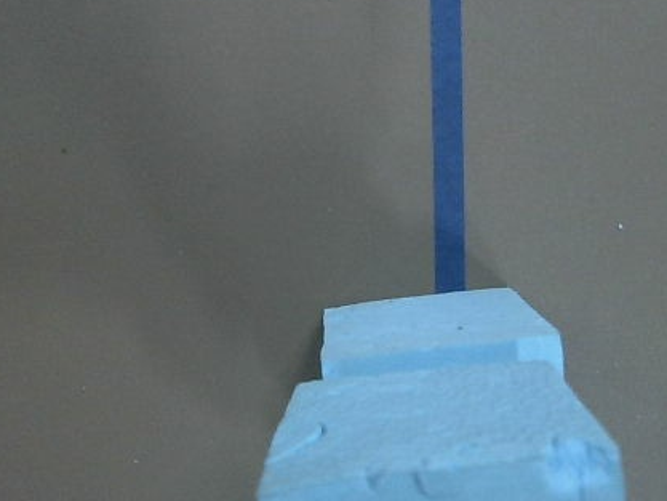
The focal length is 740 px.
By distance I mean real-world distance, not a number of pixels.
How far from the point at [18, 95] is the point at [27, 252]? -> about 4.8 cm
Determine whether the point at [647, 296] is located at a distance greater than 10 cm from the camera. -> yep
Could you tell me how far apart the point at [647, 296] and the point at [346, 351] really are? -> about 11.0 cm
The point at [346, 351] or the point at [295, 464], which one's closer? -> the point at [295, 464]
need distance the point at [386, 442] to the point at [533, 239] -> about 12.3 cm
